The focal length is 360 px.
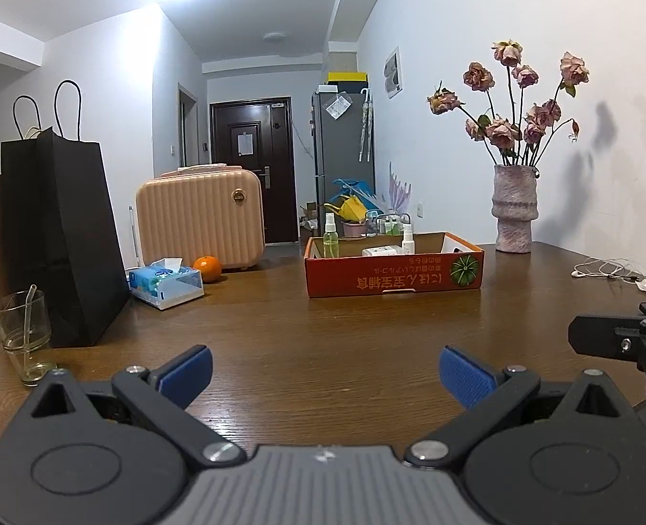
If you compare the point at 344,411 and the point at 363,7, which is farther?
the point at 363,7

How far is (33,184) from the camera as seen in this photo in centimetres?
37.7

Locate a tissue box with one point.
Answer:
(167,282)

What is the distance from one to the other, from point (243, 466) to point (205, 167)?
2.871 feet

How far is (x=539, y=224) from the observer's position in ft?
3.425

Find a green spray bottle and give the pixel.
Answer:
[331, 237]

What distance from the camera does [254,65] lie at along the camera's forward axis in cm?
440.3

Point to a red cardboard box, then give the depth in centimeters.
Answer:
[396,275], 62.0 centimeters

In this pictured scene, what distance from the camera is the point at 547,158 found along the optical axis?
952mm

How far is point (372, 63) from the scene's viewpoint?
3002 mm

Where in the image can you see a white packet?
(381, 252)

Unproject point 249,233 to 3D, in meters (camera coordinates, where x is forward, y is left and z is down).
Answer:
(0.819, 0.172, -0.067)

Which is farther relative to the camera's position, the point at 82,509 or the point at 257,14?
the point at 257,14

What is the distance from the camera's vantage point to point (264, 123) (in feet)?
15.895

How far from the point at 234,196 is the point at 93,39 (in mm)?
3185

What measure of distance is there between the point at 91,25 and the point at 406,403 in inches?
153.11

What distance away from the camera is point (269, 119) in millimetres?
4840

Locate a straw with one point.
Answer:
[27, 315]

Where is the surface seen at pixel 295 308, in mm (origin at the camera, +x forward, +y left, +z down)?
(585, 45, 76)

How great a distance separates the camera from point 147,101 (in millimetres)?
2591

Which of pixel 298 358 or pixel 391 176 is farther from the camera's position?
pixel 391 176

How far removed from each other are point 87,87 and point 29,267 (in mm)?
3146

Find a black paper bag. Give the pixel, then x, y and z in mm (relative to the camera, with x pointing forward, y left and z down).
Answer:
[61,237], at (404, 369, -34)
